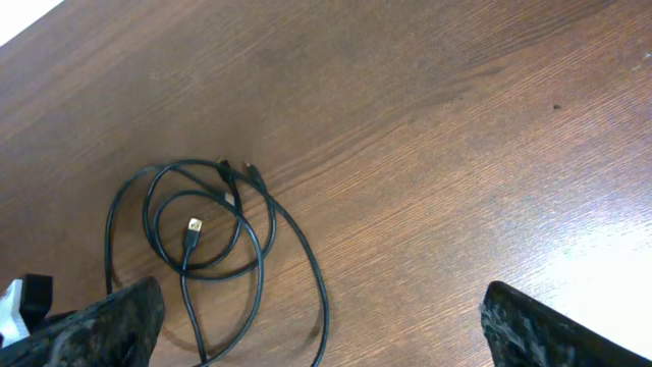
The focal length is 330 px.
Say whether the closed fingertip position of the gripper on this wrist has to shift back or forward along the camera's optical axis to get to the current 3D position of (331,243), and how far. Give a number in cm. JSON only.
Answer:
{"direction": "forward", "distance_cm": 24.2}

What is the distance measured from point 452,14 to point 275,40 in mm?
196

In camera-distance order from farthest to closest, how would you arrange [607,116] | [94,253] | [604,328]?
[94,253] → [607,116] → [604,328]

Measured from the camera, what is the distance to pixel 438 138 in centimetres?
32.9

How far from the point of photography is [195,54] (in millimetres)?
409

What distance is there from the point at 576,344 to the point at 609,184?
0.309 metres

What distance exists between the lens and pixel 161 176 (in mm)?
394

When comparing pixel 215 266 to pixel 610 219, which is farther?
pixel 215 266

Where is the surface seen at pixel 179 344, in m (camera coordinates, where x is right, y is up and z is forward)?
(-0.156, -0.177, 0.358)

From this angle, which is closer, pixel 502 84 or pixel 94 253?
pixel 502 84

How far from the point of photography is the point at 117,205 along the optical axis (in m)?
0.402

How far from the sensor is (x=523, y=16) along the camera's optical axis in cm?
32.7

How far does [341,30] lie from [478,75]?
0.506 ft

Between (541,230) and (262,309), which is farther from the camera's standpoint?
(262,309)

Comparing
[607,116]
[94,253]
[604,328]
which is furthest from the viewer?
[94,253]

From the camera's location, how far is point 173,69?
41.4 cm

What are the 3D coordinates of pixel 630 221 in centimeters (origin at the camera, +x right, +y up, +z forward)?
(26.5, -3.4, 28.3)

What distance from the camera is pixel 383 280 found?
0.320 meters

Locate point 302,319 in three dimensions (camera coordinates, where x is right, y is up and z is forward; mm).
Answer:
(-21, -138, 332)

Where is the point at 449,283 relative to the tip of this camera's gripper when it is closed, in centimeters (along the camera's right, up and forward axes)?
(11.8, -6.0, 21.2)

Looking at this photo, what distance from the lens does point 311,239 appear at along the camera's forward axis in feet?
1.124

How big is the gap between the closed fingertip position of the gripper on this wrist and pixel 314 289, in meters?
0.250

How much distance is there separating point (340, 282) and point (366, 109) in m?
0.180

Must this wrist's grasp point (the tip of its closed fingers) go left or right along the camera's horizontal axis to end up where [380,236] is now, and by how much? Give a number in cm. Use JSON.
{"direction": "right", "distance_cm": 5.7}

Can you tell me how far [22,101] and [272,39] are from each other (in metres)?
0.378

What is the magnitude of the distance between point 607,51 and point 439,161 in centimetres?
18.3

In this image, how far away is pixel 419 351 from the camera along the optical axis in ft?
1.000
